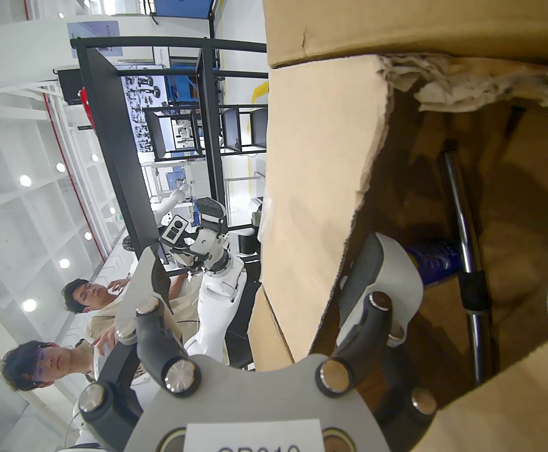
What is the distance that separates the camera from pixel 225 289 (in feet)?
1.719

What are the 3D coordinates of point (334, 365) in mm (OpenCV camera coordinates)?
(20, 40, 60)

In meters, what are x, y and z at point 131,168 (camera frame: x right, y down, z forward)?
(-0.515, -0.227, 0.775)

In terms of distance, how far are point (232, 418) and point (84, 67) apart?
2.756ft

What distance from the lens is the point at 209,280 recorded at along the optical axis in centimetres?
52.1

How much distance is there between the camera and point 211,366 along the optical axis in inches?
2.54

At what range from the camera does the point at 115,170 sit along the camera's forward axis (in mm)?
649

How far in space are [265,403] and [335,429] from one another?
0.066 feet

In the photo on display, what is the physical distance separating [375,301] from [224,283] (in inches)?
18.95

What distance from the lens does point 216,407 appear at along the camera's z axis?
0.192 ft

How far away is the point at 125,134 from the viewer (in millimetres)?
767

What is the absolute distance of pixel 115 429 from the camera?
0.059 m

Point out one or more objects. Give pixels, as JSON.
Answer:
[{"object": "blue can", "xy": [432, 261]}, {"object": "metal rod", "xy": [460, 223]}]

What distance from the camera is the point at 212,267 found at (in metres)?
0.488

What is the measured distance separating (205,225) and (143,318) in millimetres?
380
